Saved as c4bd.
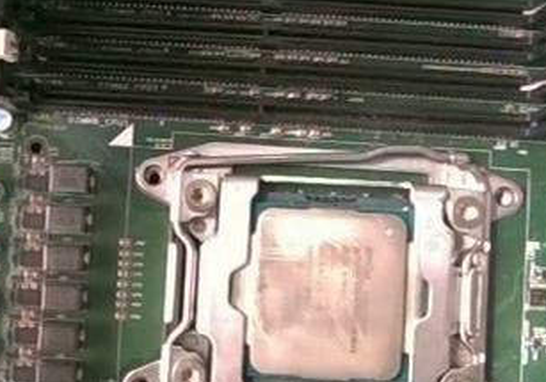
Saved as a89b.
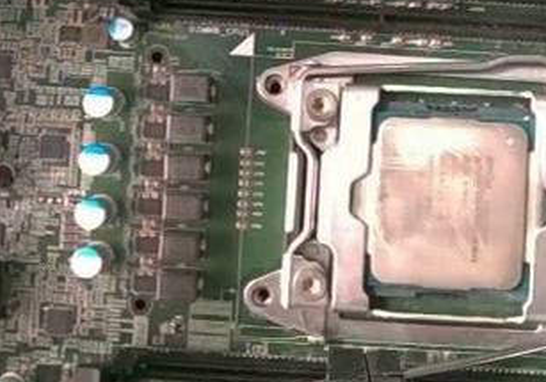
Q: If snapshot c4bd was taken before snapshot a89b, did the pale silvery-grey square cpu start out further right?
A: no
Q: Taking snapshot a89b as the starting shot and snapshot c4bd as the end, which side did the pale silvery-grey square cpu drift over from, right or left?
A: right
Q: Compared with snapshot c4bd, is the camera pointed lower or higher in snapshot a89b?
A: lower
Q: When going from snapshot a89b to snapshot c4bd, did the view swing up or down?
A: up
